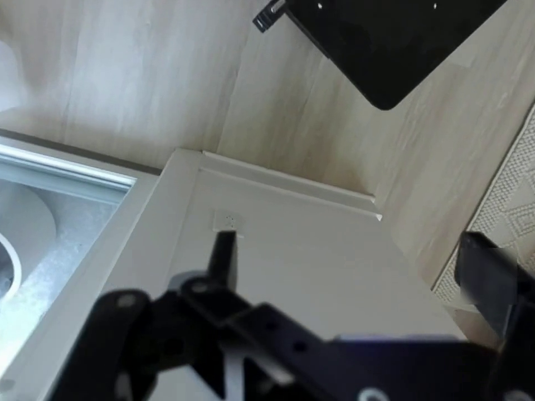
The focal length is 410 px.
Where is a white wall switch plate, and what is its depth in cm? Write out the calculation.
Position in the image: (227, 221)
Opposite edges: (213, 219), (243, 226)
Apparent size = sqrt((243 - 213)^2 + (226 - 219)^2) = 31 px
True size ≈ 6.9 cm
Distance = focal length * true size / apparent size = 410 * 6.9 / 31 = 91.3 cm
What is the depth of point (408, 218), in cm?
149.0
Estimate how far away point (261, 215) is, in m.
1.018
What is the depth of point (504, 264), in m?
0.131
